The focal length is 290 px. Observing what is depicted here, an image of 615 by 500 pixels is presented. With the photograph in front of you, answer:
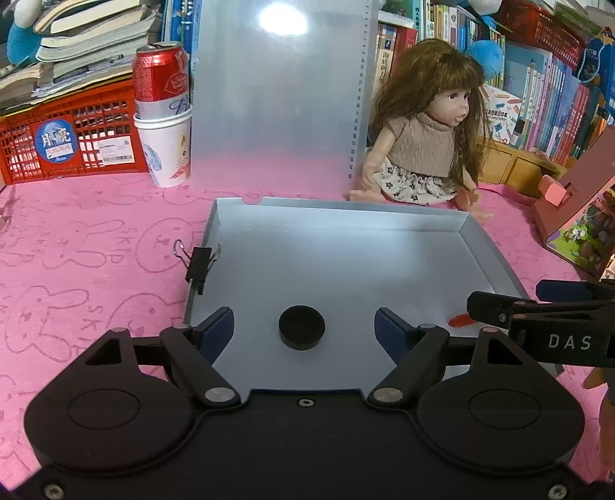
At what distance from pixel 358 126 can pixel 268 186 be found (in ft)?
0.453

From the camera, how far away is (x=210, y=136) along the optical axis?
1.067 ft

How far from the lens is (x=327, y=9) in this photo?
0.270 m

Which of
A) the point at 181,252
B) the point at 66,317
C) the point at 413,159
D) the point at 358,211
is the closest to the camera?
the point at 66,317

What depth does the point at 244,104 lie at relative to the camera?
12.52 inches

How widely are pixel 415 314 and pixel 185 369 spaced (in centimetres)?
21.2

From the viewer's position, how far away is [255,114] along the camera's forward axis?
32.5 centimetres

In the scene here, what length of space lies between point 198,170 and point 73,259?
0.189 m

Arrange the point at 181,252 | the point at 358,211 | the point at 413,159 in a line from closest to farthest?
the point at 181,252 < the point at 358,211 < the point at 413,159

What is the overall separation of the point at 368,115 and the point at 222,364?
1.050 feet

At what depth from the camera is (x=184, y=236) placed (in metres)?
0.277

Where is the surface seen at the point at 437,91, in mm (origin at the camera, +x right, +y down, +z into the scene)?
(155, -177, 277)

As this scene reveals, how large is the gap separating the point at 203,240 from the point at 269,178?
15.5 centimetres

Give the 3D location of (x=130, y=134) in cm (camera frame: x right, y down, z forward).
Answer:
(-24.9, -15.3, 33.2)

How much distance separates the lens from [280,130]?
335mm

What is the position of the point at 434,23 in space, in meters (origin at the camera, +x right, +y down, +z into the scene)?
(0.215, -0.365, 0.337)

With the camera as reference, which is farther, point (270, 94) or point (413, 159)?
point (413, 159)

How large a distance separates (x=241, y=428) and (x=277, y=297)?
0.183 meters

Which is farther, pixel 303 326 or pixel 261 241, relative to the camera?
pixel 261 241

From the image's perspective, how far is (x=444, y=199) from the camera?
375 millimetres

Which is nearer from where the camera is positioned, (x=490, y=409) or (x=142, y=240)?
(x=490, y=409)

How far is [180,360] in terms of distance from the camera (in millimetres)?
72

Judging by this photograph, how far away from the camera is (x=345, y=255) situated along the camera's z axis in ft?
0.906
